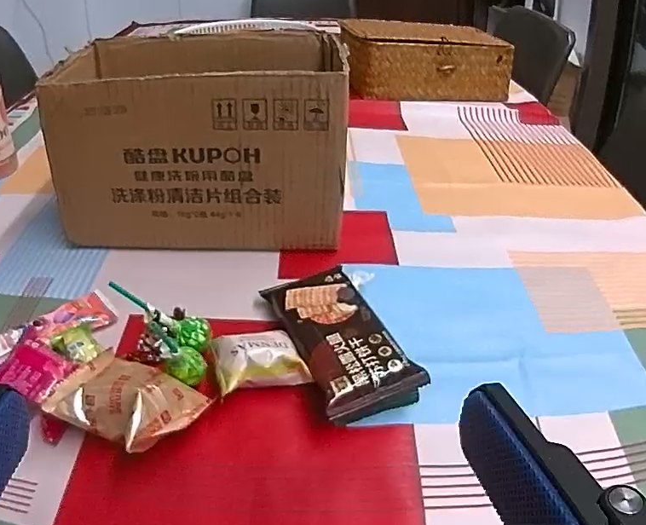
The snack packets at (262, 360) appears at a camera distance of 29 centimeters.
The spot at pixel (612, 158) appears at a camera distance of 71 centimeters.
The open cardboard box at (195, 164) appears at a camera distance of 37 centimeters.
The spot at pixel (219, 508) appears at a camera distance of 24 centimeters.
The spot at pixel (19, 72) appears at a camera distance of 99 centimeters.
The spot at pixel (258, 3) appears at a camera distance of 175 centimeters.
